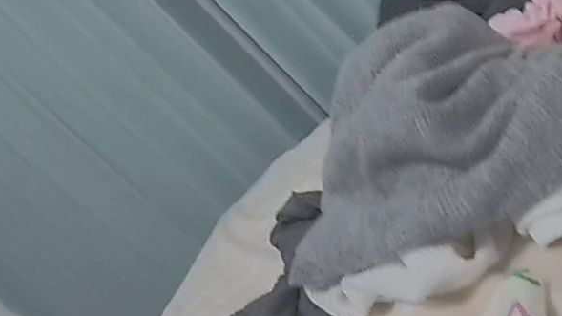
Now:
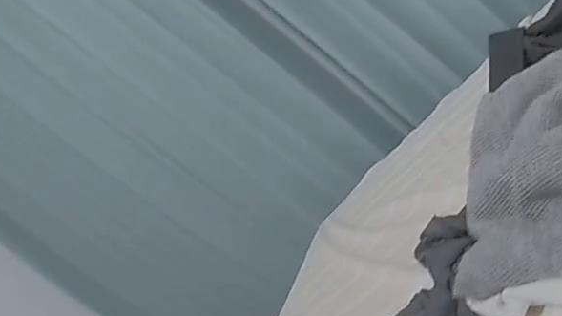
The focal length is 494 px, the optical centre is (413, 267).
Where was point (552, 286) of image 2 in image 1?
[394, 275]
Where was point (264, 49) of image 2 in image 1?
[183, 24]
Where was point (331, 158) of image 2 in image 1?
[243, 143]
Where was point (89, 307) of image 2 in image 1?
out of view
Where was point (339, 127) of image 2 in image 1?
[253, 111]
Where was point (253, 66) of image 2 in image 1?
[170, 41]
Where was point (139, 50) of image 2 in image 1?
[55, 15]
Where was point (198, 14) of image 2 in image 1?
out of view
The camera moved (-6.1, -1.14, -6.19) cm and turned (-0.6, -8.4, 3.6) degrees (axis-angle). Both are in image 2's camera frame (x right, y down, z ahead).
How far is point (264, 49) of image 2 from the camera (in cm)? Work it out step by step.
Same point in image 1: (183, 24)
Lens distortion: too large to triangulate
Estimated depth ≈ 137.0 cm
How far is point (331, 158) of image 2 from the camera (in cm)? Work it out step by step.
Same point in image 1: (243, 143)
Lens distortion: too large to triangulate
Estimated depth ≈ 156.4 cm
